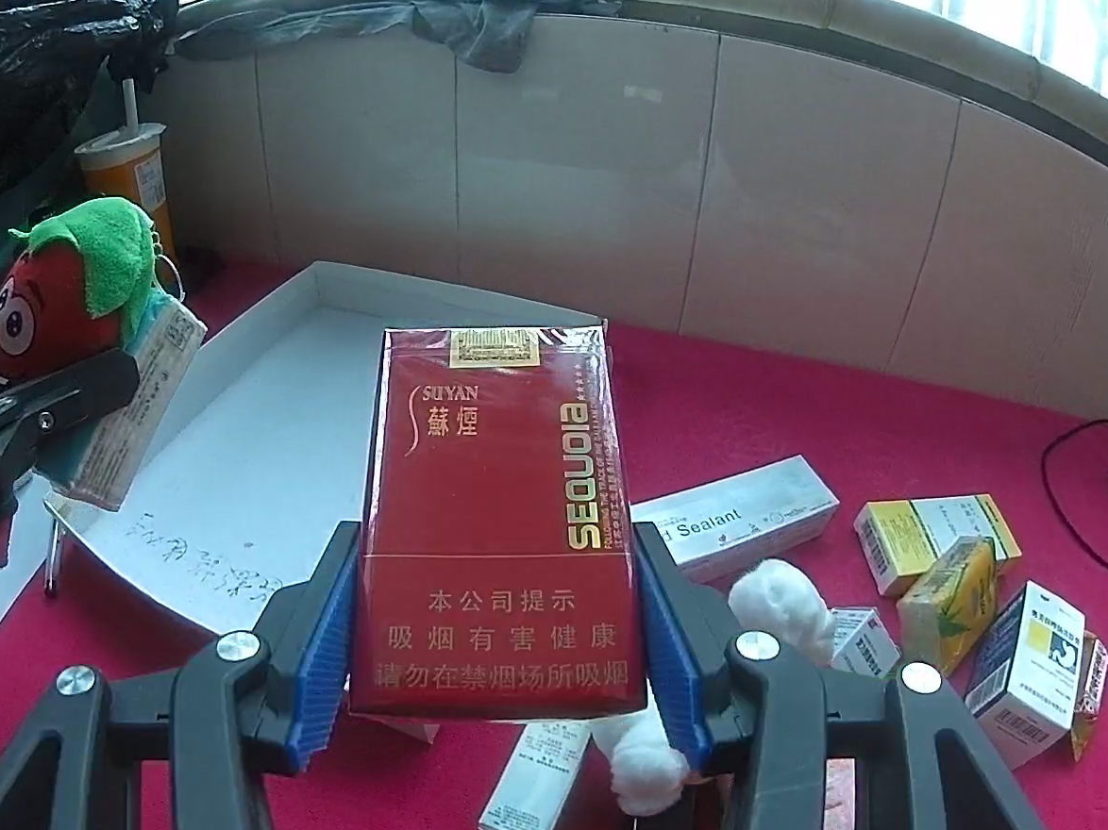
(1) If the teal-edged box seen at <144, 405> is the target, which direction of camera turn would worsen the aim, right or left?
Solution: right
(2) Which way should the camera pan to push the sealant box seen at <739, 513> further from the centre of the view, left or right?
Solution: left
